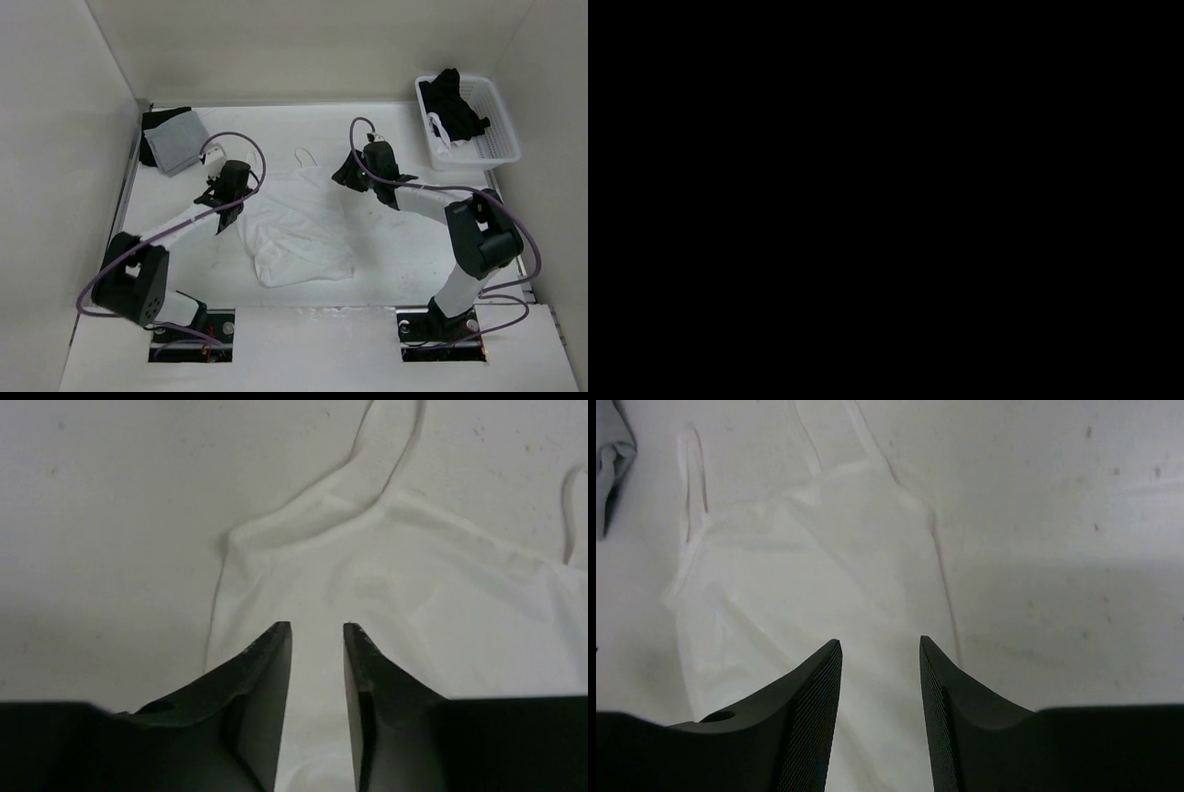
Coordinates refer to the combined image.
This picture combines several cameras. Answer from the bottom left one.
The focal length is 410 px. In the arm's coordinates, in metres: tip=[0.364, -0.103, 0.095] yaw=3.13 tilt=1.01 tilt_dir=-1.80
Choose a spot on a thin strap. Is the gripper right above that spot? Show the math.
Thin strap: pixel (421, 412)
Where the gripper would land: (270, 630)
Offset right in the picture ≈ 0.098 m
Offset up in the picture ≈ 0.142 m
Picture right, in the arm's axes = (cos(yaw), sin(yaw)) = (cos(3.13), sin(3.13)) = (-1.000, 0.012)
Picture up, in the arm's axes = (-sin(yaw), cos(yaw)) = (-0.012, -1.000)
Move = offset right · picture right + offset up · picture up = 0.098 · (-1.000, 0.012) + 0.142 · (-0.012, -1.000) = (-0.100, -0.141) m
Target = tip + move = (0.364, -0.103) + (-0.100, -0.141) = (0.264, -0.244) m
Distance to move = √((-0.100)² + (-0.141)²) = 0.173 m
Lined up (within 0.02 m)? 0.173 ≥ 0.02, so no
